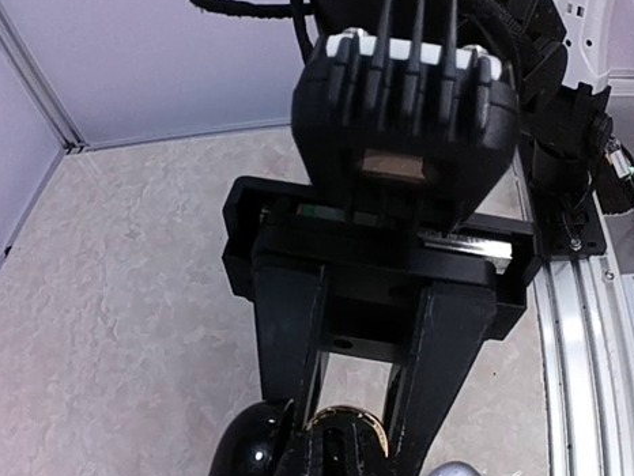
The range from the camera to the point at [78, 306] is 21.0 inches.
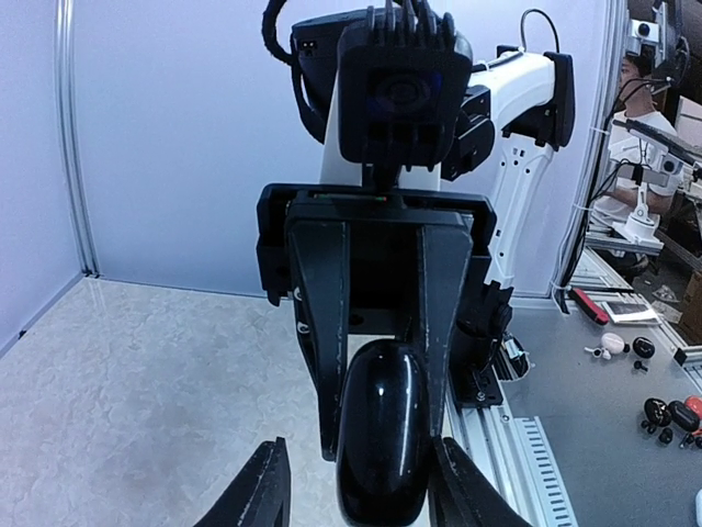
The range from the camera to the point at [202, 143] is 25.1 inches.
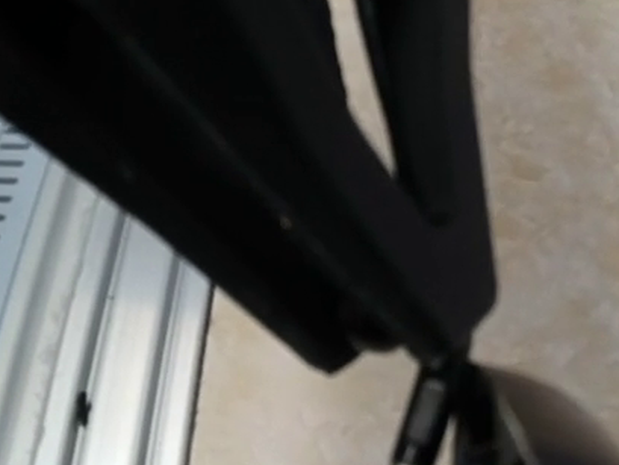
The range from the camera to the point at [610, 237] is 13.5 inches.
